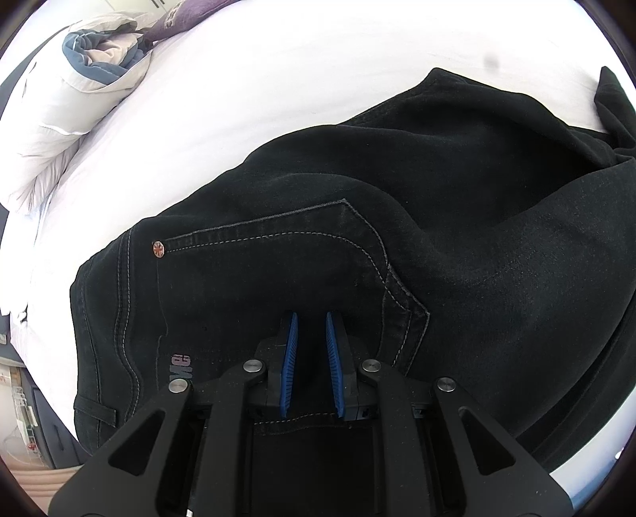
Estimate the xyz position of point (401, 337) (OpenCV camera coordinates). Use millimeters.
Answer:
(45, 39, 114)

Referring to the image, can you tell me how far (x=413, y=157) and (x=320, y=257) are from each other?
0.276 ft

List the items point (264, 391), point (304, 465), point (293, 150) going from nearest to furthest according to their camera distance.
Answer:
point (264, 391), point (304, 465), point (293, 150)

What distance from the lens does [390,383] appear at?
7.0cm

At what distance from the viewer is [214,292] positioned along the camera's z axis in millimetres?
136

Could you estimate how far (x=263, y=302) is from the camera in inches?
5.15

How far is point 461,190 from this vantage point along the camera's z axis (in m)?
0.125

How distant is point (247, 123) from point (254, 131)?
0.056 ft

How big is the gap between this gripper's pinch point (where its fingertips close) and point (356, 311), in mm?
26

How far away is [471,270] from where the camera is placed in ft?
0.350

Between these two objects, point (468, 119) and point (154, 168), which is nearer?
point (468, 119)

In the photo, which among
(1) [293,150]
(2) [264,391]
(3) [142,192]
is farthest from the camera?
(3) [142,192]

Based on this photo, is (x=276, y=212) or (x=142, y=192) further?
(x=142, y=192)

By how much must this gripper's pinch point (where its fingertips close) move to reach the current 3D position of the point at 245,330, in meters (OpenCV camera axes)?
(-0.038, 0.005, 0.002)

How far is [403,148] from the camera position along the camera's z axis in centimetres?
13.3

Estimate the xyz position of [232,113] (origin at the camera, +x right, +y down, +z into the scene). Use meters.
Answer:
(-0.080, -0.149, 0.208)

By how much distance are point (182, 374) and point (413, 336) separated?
0.142 metres

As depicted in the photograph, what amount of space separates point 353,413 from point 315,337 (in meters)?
0.061

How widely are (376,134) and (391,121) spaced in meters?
0.025

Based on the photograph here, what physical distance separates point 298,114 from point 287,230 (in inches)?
4.93

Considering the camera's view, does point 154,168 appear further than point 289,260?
Yes

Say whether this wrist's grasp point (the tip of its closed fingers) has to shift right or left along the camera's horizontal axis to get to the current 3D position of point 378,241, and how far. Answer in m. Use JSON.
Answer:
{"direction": "right", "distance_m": 0.032}

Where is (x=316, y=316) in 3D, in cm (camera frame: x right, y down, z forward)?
(0.2, 2.9, 12.6)

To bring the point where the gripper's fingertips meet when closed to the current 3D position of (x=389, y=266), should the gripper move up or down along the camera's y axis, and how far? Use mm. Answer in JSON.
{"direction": "up", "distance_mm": 32}

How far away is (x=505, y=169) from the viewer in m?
0.121

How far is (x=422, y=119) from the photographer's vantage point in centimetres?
14.0

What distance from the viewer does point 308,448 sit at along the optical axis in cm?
10.7
